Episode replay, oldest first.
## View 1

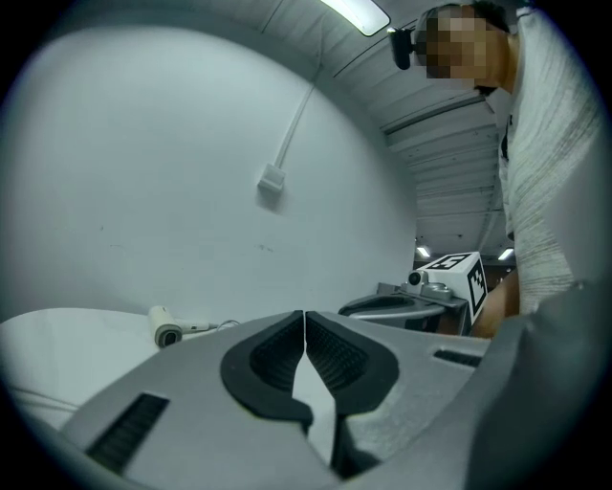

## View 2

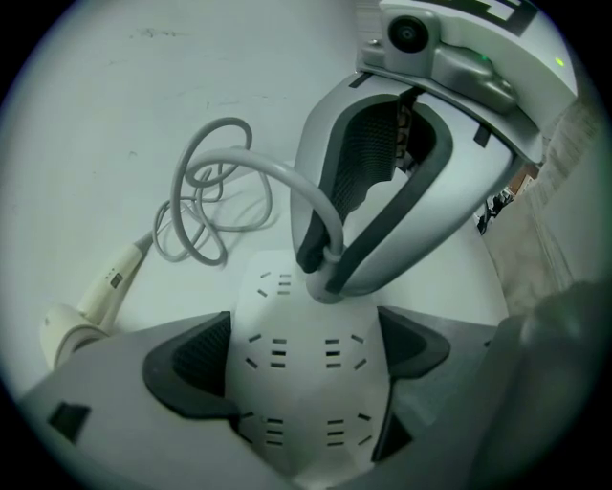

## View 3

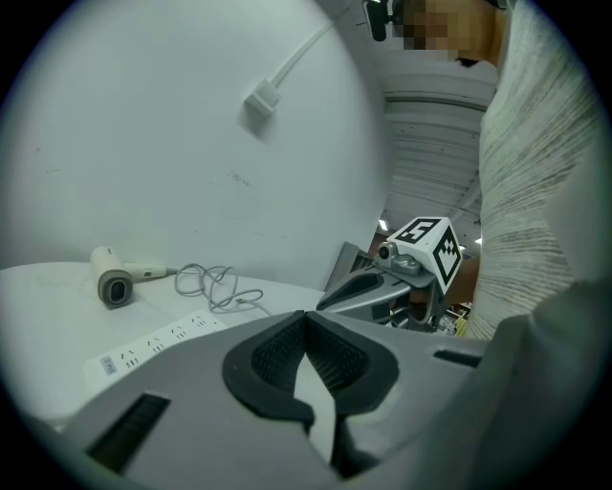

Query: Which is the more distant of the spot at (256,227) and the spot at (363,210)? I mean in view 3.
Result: The spot at (363,210).
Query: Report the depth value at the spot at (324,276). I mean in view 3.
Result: 1124 mm.
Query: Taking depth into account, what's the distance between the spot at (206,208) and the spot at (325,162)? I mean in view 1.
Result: 622 mm.
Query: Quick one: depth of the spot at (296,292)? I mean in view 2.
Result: 95 mm.
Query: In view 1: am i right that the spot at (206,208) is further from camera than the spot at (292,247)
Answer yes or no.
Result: No.
